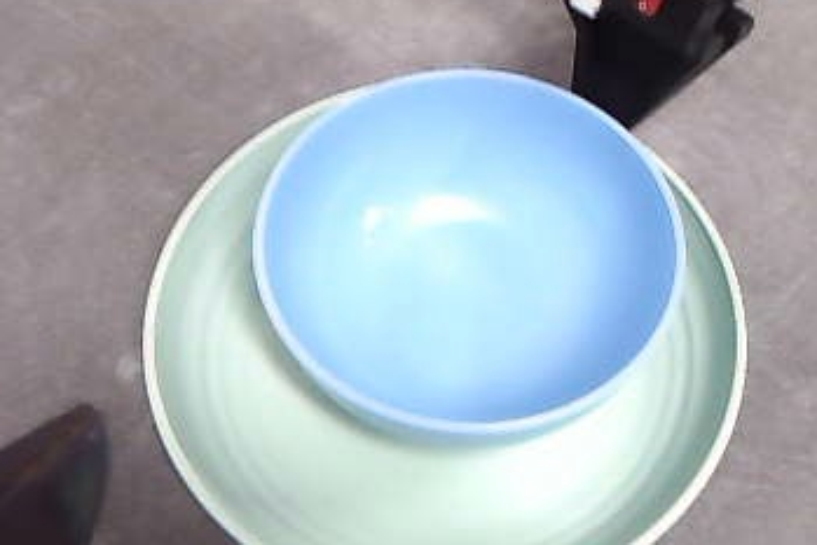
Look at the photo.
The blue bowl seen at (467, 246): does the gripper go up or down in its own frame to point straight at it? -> To aim directly at the blue bowl seen at (467, 246), the end effector must shift, in its own frame, down.
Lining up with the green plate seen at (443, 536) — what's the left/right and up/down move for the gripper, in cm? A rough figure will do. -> The move is 2 centimeters left and 13 centimeters down.
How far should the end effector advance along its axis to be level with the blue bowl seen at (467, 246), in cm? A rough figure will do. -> Still 24 centimeters.
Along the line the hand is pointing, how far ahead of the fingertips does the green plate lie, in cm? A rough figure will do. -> Close to 15 centimeters.
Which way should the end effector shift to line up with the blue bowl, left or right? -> Left, as far as I can tell.
